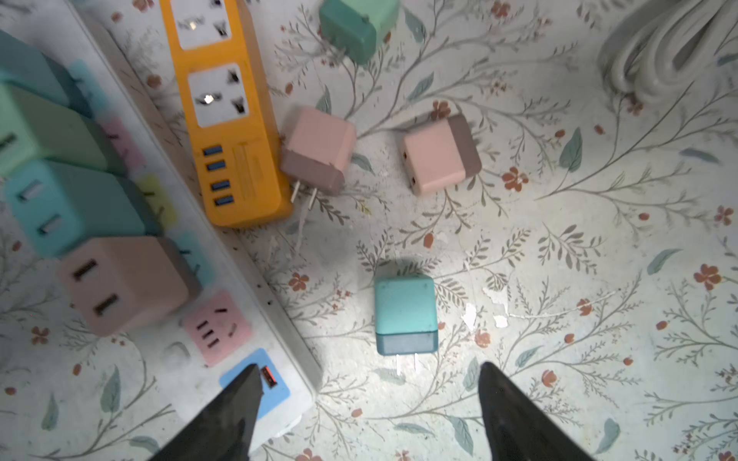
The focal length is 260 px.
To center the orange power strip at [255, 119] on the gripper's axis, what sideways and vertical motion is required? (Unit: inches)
left by 2.9; up by 2.8
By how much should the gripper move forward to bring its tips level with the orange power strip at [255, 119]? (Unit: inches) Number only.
4.6
